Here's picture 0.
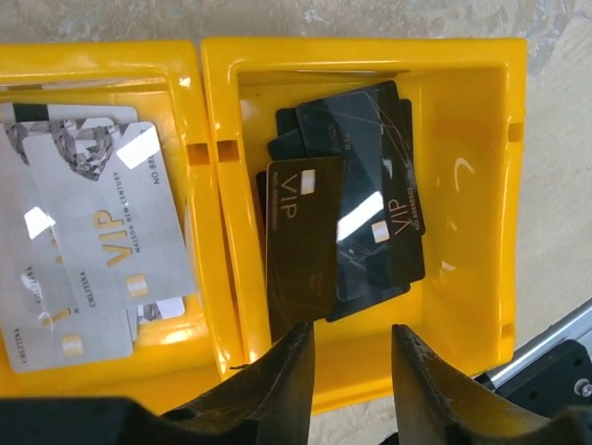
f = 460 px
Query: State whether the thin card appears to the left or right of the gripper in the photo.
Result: Left
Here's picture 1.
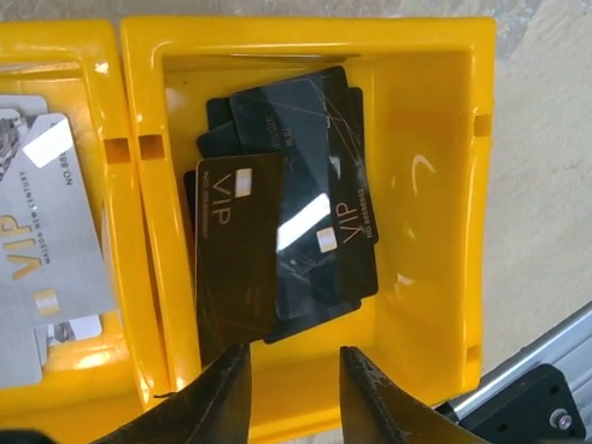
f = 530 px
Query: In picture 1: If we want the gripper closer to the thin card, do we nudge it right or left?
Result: Left
